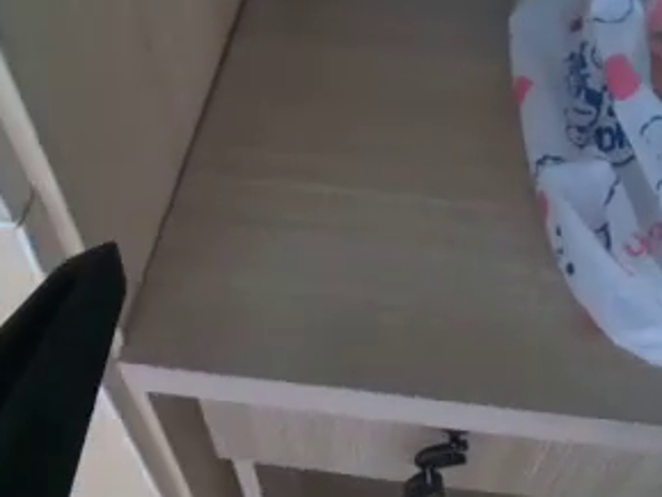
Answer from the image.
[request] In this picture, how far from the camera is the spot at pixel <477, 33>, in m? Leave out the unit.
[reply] 0.518
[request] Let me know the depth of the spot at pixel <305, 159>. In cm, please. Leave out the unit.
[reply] 45.4
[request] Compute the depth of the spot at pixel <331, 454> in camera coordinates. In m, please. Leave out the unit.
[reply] 0.452
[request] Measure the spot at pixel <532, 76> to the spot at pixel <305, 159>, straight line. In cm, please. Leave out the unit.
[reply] 13.8
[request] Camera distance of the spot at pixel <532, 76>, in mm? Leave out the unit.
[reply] 437
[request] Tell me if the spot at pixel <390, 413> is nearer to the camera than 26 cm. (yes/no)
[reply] no
